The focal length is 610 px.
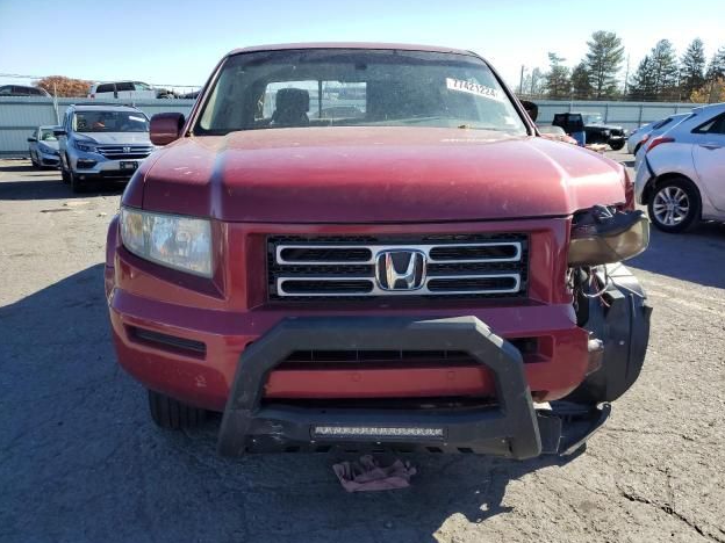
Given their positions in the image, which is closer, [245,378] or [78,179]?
[245,378]

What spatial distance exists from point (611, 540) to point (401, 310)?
117cm

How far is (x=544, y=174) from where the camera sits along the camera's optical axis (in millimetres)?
2069

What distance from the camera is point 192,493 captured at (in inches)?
96.8

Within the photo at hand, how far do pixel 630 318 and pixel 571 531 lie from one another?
0.82 m

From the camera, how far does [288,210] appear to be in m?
1.91

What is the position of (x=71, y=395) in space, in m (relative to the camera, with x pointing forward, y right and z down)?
(3.33, -1.58, 0.67)

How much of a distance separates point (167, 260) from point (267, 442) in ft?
2.34

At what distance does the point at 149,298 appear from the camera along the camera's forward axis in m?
2.10

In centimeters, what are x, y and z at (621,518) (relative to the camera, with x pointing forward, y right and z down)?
(230, 98, 93)

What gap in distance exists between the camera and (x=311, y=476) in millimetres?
2588

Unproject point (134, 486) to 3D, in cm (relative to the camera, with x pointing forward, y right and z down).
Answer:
(250, -93, 88)

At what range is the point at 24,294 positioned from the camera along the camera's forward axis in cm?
525

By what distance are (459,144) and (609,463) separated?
1.53m

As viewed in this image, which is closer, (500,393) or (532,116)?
(500,393)

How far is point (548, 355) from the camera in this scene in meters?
2.01

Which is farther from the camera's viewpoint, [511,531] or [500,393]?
[511,531]

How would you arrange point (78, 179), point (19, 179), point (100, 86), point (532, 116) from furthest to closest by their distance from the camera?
1. point (100, 86)
2. point (19, 179)
3. point (78, 179)
4. point (532, 116)

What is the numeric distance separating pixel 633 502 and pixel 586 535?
1.03 ft

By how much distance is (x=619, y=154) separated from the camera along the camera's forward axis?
22.6 m

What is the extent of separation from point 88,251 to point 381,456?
18.0 feet

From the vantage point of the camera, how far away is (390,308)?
1.96m

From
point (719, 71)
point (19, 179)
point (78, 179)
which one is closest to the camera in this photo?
point (78, 179)
